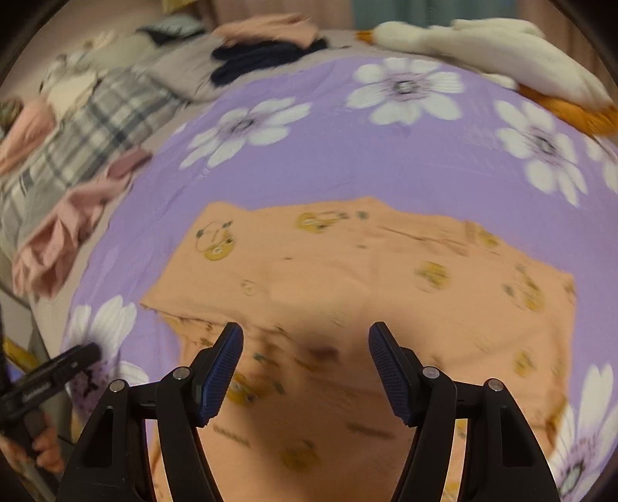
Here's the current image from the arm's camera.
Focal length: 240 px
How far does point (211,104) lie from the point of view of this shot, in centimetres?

50.4

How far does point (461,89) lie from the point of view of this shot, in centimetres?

28.7

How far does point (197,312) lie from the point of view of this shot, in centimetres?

18.5

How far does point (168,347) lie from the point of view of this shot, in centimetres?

17.8

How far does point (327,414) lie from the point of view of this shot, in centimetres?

13.4

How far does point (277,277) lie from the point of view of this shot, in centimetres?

19.3

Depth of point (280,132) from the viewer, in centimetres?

34.6

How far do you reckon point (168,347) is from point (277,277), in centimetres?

11.9

